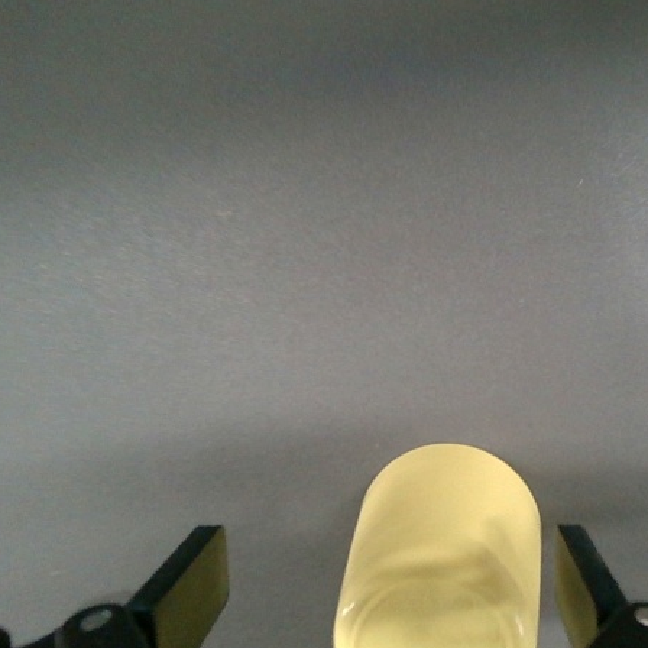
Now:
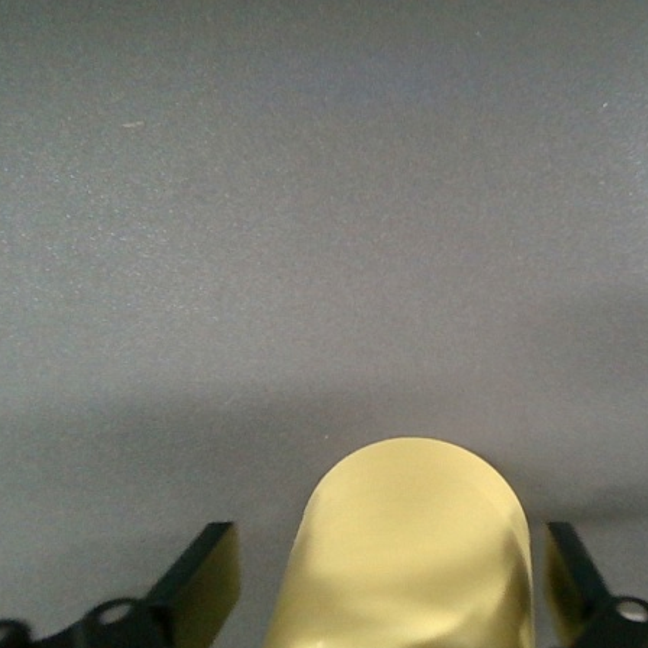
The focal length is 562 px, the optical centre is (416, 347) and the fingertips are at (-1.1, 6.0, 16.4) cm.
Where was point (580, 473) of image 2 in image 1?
[581, 470]
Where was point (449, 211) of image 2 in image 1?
[465, 268]
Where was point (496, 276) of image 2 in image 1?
[504, 316]
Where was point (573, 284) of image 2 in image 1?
[563, 319]
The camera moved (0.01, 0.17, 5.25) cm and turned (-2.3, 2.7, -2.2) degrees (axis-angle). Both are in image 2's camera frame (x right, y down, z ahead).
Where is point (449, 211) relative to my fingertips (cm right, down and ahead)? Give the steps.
Match in image 1: (465, 268)
Lens distortion: small
Corrected for the turn = (465, 268) rotated by (2.3, -2.7, 2.2) degrees = (442, 247)
Disparity in y = 247 - 211 = 36 px
Pixels from centre = 247 - 347 = -100 px
Depth = (focal length * move down - pixels from centre * move ahead) / disparity = (562 * 0.17 - (-100) * 5.25) / 36 = (95.54 - (-525)) / 36 = 620.54 / 36 = 17.2 cm
Right of the camera = (x - centre x) * depth / focal length = (449 - 416) * 17.2 / 562 = 1.0 cm
Down from the camera = (y - centre y) * depth / focal length = (211 - 347) * 17.2 / 562 = -4.2 cm
Offset = (right, down, depth) - fingertips = (1.0, -4.2, 17.2) - (-1.1, 6.0, 16.4) = (2.1, -10.2, 0.8) cm
Between the fingers? no
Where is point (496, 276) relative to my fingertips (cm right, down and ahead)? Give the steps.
Match in image 1: (504, 316)
Lens distortion: small
Corrected for the turn = (504, 316) rotated by (2.3, -2.7, 2.2) degrees = (479, 296)
Disparity in y = 296 - 276 = 20 px
Pixels from centre = 296 - 347 = -51 px
Depth = (focal length * move down - pixels from centre * move ahead) / disparity = (562 * 0.17 - (-51) * 5.25) / 20 = (95.54 - (-267.75)) / 20 = 363.29 / 20 = 18.2 cm
Right of the camera = (x - centre x) * depth / focal length = (496 - 416) * 18.2 / 562 = 2.6 cm
Down from the camera = (y - centre y) * depth / focal length = (276 - 347) * 18.2 / 562 = -2.3 cm
Offset = (right, down, depth) - fingertips = (2.6, -2.3, 18.2) - (-1.1, 6.0, 16.4) = (3.7, -8.3, 1.8) cm
Between the fingers? no
